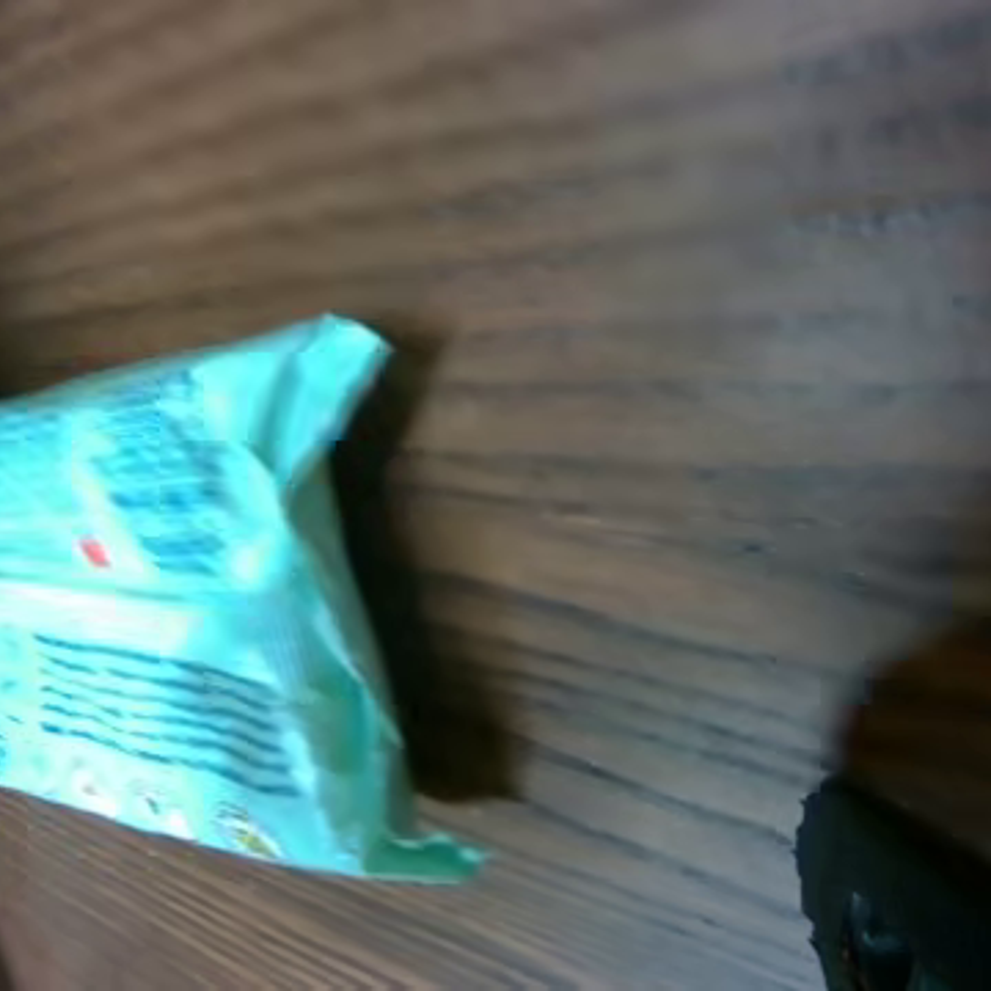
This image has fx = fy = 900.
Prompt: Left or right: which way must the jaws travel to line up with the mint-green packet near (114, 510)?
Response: The answer is left.

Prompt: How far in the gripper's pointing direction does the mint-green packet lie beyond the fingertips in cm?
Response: The mint-green packet: 3.4 centimetres.

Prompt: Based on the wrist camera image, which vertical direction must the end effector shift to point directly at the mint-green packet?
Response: Move the hand up.

